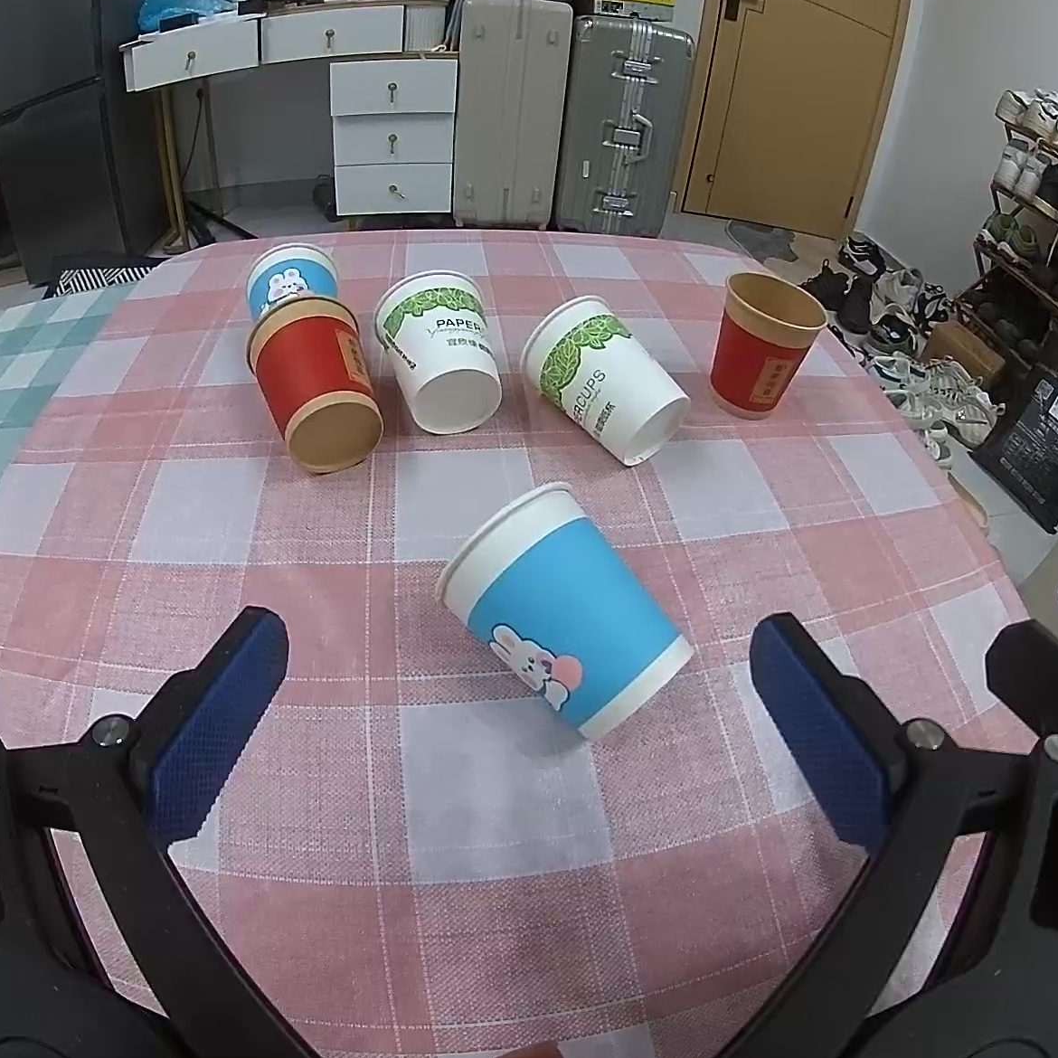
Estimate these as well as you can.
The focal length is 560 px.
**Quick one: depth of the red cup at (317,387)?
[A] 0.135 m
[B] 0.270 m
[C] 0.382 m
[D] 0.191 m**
[B] 0.270 m

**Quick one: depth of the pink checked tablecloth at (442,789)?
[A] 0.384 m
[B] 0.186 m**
[B] 0.186 m

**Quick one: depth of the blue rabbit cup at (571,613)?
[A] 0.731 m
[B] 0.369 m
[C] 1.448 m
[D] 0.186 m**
[D] 0.186 m

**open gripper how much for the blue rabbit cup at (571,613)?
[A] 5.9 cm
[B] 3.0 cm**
[A] 5.9 cm

